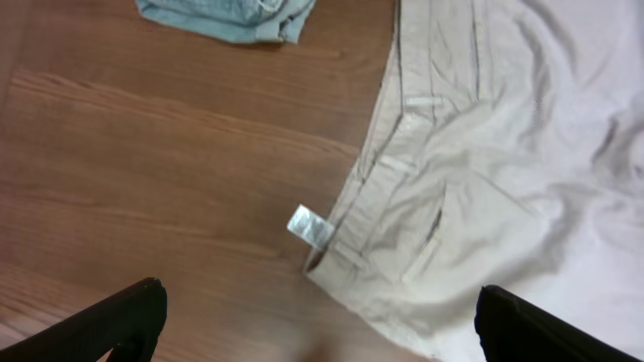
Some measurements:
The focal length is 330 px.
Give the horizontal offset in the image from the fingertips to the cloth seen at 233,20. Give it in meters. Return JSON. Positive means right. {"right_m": -0.120}
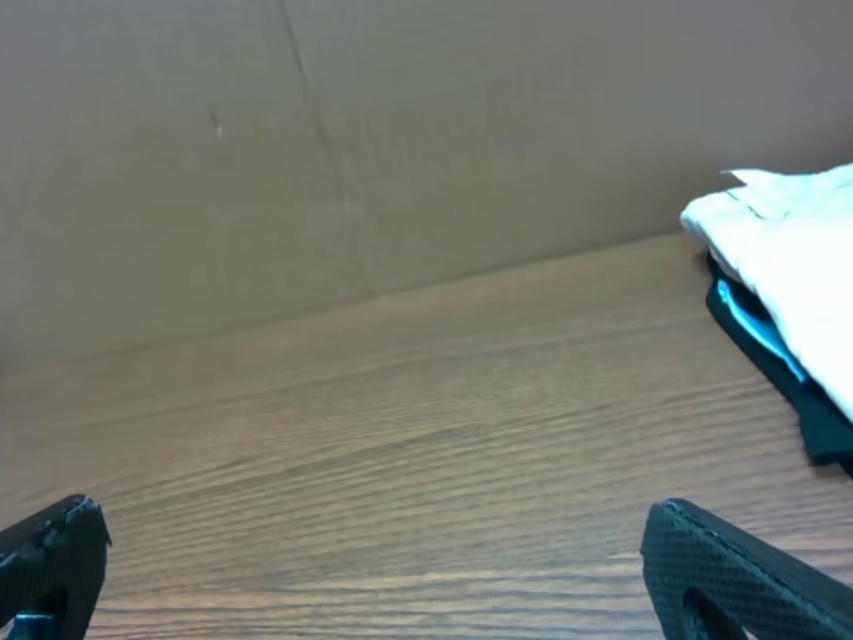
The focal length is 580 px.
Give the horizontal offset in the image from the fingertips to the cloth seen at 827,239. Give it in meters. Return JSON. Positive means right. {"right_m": 0.314}
